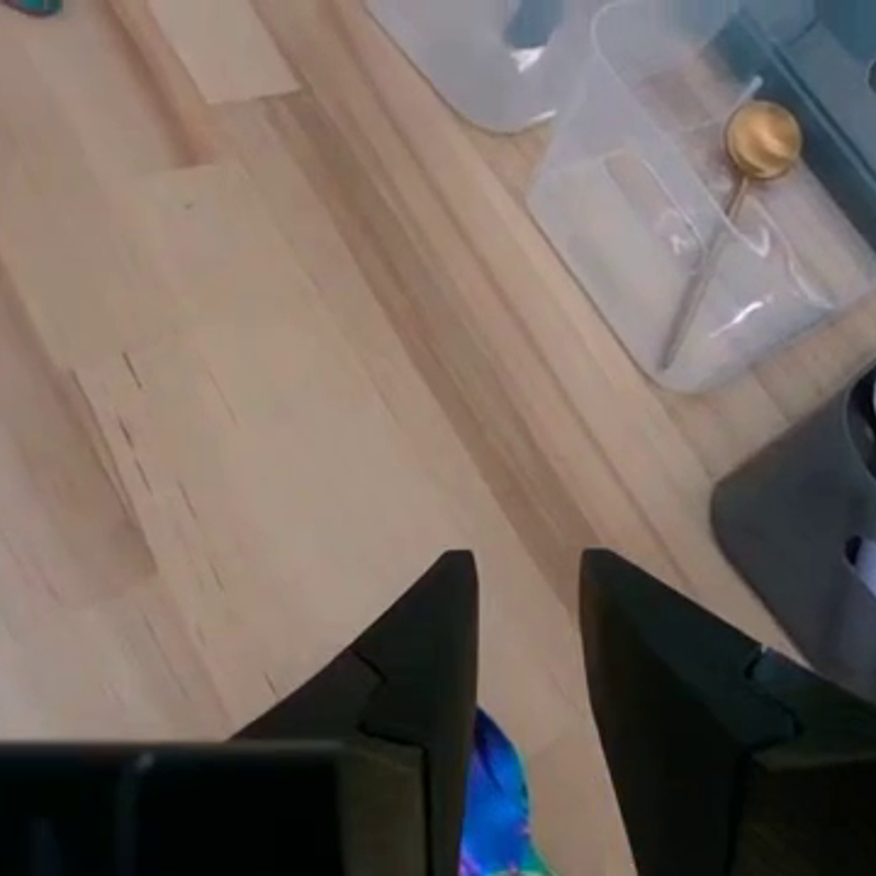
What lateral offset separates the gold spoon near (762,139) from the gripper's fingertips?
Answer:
13.7 cm right
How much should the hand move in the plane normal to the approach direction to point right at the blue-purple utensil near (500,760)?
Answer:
0.1 cm left / 10.5 cm down
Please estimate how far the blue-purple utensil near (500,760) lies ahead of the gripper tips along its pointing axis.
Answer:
8.0 cm
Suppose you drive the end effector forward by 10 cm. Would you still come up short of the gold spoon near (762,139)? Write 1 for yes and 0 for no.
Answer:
1
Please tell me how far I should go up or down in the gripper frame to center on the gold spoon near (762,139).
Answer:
6.0 cm up
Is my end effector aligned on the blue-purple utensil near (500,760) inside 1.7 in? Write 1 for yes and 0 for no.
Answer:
0
